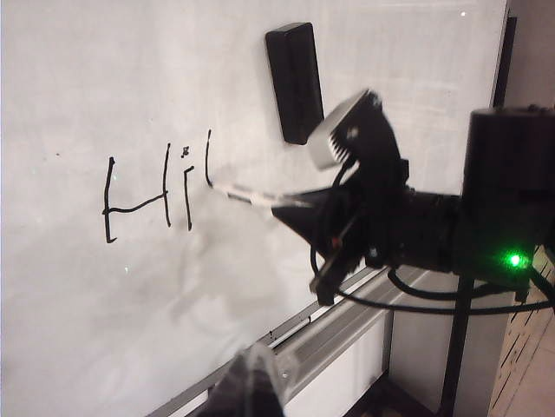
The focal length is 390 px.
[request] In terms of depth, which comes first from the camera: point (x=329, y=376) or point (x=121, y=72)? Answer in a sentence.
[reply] Point (x=121, y=72) is closer to the camera.
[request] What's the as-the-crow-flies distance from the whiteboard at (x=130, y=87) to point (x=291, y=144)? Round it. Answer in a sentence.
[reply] It's about 21 cm.
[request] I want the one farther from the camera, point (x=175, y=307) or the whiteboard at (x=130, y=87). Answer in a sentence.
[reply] Point (x=175, y=307) is the farther one.
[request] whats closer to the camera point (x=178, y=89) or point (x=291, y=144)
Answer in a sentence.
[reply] Point (x=178, y=89) is closest.
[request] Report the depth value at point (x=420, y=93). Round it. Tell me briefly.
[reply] Estimated at 71 cm.
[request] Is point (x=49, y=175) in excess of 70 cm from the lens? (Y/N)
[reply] N
